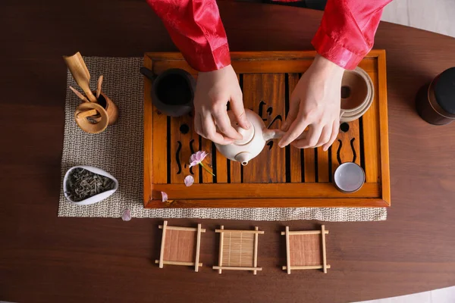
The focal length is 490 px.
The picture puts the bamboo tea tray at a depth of 0.849 m.
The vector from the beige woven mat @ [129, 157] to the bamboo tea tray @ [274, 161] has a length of 0.270 m.
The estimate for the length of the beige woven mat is 0.622 m.
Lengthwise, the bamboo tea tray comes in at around 0.428 m.
